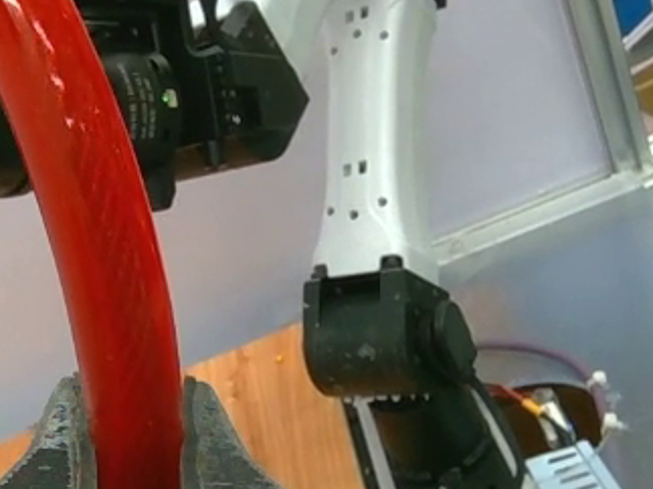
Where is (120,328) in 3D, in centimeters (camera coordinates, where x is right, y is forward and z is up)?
(-2.5, 10.4, -1.0)

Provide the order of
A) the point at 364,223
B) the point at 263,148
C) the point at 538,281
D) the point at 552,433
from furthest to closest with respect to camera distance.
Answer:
the point at 538,281 → the point at 552,433 → the point at 364,223 → the point at 263,148

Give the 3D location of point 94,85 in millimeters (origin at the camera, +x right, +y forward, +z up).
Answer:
(-27, 101, 19)

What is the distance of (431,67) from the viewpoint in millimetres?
801

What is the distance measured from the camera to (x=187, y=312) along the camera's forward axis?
2.803 ft

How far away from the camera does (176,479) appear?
0.317 feet

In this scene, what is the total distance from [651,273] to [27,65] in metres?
0.659

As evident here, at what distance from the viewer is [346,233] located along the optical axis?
0.534 metres

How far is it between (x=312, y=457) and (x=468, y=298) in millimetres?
203

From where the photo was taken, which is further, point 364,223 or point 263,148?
point 364,223

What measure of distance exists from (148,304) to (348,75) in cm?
47.0

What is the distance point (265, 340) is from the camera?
0.817m

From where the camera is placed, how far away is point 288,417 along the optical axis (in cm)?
69.5

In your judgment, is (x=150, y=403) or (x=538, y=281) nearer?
(x=150, y=403)

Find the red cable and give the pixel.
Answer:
[89, 184]

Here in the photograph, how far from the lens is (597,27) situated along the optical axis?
0.800 meters

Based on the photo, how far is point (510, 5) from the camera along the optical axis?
791 millimetres

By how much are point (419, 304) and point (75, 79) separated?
16.84 inches
